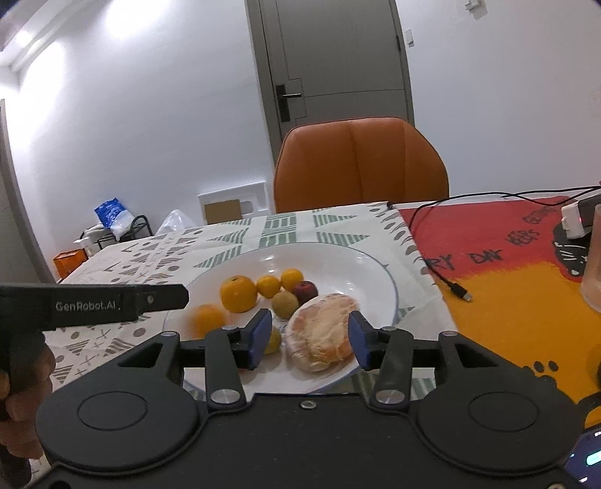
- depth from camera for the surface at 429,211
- approximately 45.5 cm
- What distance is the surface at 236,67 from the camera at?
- approximately 138.0 cm
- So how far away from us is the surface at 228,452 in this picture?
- approximately 4.0 cm
